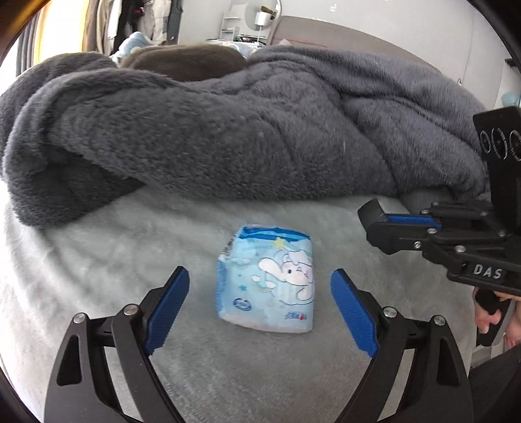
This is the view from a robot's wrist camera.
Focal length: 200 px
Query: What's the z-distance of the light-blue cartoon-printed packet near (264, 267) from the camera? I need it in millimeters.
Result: 124 mm
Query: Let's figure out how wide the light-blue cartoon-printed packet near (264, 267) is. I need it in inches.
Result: 2.4 in
